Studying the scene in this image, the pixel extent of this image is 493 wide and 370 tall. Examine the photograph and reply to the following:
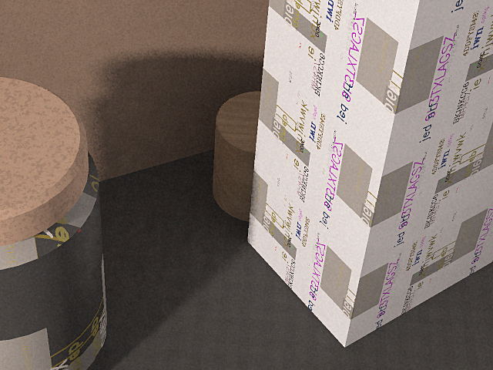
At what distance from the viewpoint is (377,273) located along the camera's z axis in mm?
374

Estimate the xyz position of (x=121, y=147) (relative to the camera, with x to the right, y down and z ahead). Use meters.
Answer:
(-0.054, -0.016, 0.446)

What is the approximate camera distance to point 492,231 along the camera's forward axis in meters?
0.413

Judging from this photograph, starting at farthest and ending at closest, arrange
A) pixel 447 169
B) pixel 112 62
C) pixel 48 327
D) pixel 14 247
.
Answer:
pixel 112 62, pixel 447 169, pixel 48 327, pixel 14 247

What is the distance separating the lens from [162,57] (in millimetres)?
421

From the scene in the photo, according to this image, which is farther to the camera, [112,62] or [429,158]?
[112,62]

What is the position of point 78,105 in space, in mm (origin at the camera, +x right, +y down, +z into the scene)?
(-69, -33, 419)

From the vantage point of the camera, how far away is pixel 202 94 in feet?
1.463

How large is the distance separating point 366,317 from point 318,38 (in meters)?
0.118

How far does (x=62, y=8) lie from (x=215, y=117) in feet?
0.330

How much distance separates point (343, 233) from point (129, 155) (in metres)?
0.126

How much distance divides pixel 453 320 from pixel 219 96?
5.47 inches

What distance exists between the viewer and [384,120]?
318 mm

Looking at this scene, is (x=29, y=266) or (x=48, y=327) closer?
(x=29, y=266)

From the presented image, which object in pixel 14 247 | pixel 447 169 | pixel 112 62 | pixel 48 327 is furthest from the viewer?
pixel 112 62

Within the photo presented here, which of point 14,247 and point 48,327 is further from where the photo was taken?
point 48,327

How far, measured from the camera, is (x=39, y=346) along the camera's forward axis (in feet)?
1.111

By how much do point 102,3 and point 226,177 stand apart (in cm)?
9.0

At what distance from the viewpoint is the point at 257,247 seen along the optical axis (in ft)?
1.402

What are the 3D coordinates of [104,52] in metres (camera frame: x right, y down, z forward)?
(-0.056, -0.052, 0.406)

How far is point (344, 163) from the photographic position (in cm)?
34.7

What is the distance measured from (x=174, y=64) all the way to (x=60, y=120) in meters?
0.111

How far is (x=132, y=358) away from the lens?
1.276 feet
